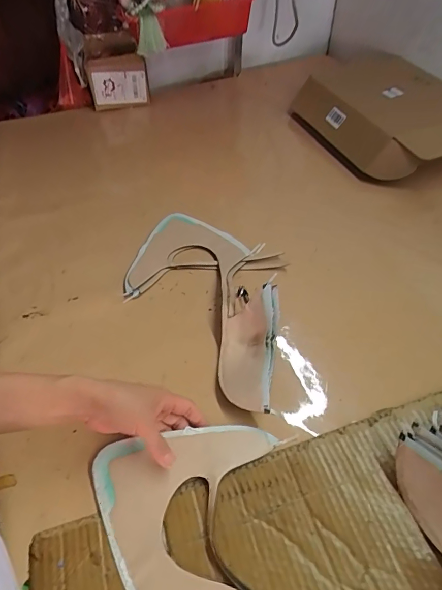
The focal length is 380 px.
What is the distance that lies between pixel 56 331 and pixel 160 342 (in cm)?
15.6

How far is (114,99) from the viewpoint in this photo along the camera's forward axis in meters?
1.003

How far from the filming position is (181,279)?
2.047 feet

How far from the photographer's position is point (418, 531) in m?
0.389

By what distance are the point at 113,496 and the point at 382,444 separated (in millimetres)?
308

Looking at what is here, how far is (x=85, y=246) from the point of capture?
2.198ft

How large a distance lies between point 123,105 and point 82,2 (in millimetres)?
228

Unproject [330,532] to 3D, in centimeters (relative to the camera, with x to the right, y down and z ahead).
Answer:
(11.3, 24.4, 39.3)

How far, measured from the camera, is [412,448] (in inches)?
15.59

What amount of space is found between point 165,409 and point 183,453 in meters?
0.052

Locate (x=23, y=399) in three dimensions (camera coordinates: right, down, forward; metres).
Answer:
(-0.189, 0.100, 0.366)

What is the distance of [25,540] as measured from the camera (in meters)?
0.391

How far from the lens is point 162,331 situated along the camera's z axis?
22.63 inches

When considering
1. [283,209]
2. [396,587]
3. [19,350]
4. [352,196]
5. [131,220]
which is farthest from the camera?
[283,209]

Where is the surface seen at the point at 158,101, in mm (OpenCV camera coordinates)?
(-167, -515, 1020)

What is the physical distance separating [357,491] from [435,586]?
0.323 ft

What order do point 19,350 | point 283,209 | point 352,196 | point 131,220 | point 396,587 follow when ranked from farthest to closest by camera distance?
point 283,209 → point 352,196 → point 131,220 → point 19,350 → point 396,587

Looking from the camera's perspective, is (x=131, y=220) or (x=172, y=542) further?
(x=131, y=220)

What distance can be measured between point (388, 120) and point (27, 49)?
1.005 m

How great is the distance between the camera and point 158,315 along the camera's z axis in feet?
1.939

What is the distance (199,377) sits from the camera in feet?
1.697

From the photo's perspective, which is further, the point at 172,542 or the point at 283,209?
the point at 283,209

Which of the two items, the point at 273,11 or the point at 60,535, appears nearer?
the point at 60,535
